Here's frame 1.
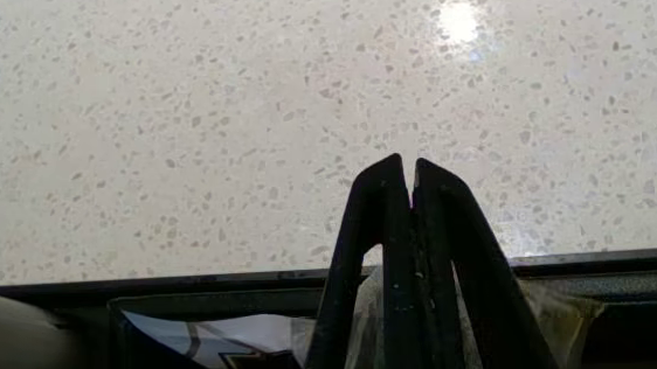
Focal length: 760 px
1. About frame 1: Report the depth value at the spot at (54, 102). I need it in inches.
13.5 inches
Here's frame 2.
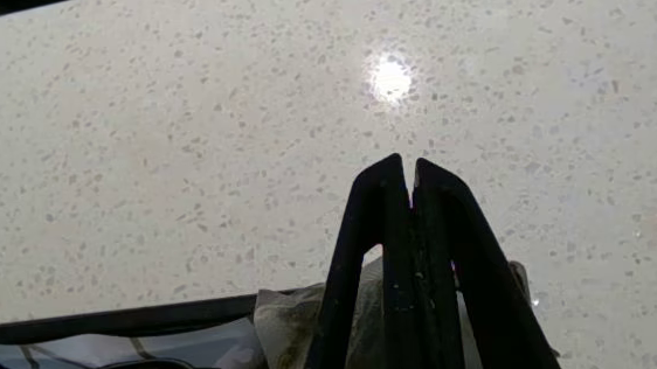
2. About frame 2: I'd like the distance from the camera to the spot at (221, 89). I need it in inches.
14.1 inches
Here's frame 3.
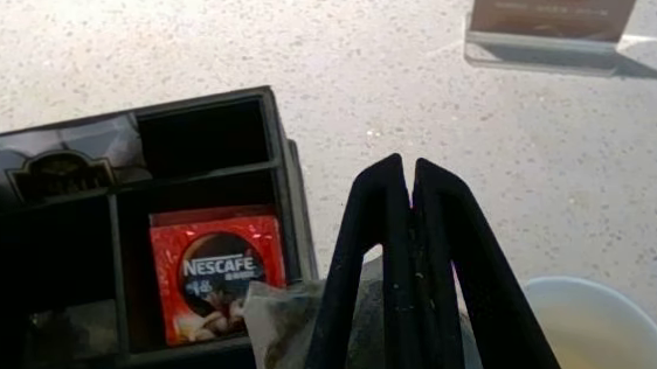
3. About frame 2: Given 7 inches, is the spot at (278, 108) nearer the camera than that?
No
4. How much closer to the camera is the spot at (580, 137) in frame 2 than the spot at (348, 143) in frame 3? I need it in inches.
6.6 inches
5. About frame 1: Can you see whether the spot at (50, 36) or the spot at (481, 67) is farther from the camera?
The spot at (50, 36)
